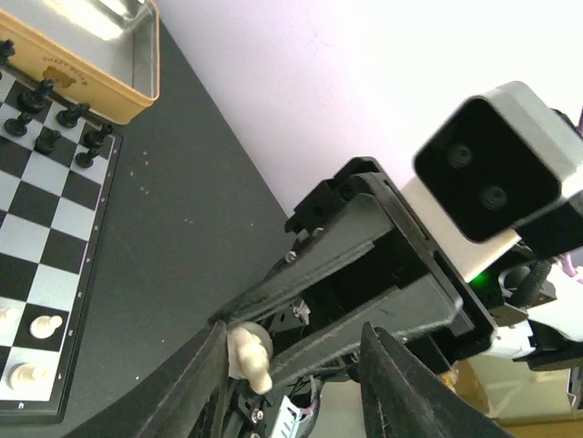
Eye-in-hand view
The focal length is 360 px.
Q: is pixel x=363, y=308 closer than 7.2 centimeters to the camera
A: no
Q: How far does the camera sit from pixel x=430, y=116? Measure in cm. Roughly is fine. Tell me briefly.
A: Pixel x=430, y=116 lies at roughly 58 centimeters from the camera.
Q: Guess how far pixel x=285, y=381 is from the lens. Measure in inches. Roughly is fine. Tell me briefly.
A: Relative to the camera, pixel x=285, y=381 sits at a depth of 4 inches.
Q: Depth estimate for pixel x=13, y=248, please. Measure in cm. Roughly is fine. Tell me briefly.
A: From the viewpoint of this photo, pixel x=13, y=248 is 27 centimeters away.
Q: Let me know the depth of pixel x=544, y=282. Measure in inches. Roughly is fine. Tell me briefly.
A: Relative to the camera, pixel x=544, y=282 sits at a depth of 11 inches.
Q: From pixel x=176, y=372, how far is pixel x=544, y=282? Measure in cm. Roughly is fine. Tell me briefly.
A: In the real scene, pixel x=176, y=372 and pixel x=544, y=282 are separated by 30 centimeters, point to point.
